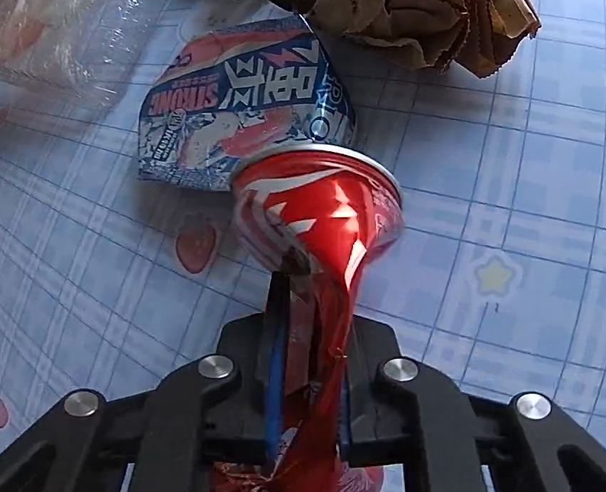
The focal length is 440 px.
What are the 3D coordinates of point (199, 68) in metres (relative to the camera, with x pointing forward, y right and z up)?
(0.205, -0.053, 0.089)

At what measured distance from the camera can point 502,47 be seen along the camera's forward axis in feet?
0.489

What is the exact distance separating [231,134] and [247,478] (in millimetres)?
143

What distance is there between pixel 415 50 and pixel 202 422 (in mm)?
147

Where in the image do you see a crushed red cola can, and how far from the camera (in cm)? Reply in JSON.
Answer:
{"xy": [322, 226], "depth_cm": 9.6}

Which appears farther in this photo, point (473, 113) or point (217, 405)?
point (473, 113)

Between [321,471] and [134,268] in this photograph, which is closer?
[321,471]

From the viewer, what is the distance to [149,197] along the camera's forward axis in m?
0.229

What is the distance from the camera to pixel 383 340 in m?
0.098

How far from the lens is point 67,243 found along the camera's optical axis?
25.0 centimetres

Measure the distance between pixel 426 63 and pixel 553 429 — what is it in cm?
13.6

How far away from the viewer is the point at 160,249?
215mm

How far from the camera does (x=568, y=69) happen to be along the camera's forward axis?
153mm

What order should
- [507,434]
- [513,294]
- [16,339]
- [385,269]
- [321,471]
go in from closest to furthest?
[507,434]
[321,471]
[513,294]
[385,269]
[16,339]

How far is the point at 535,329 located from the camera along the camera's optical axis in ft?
0.454

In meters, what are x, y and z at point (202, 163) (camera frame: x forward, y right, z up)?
(0.193, -0.046, 0.037)

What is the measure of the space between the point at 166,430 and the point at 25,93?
412 mm

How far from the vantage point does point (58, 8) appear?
25.8cm
